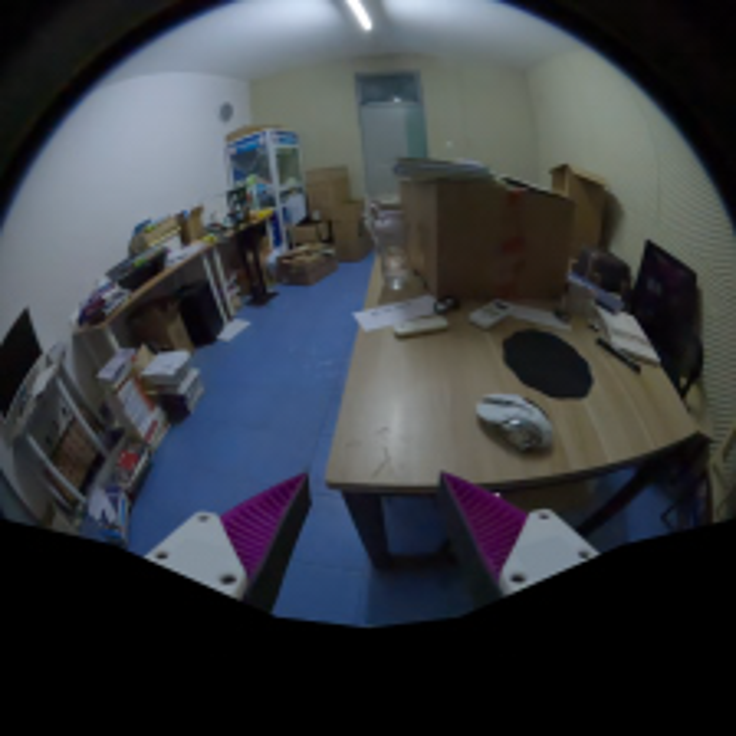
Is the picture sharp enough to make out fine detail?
No, the picture is rather soft and blurry, so fine detail is hard to make out.

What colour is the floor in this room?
The floor is blue.

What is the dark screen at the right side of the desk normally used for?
Displaying a computer's output

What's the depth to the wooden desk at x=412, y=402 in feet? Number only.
1.5

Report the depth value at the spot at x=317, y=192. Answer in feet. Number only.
9.7

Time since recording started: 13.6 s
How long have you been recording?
I have been recording for 13.6 seconds.

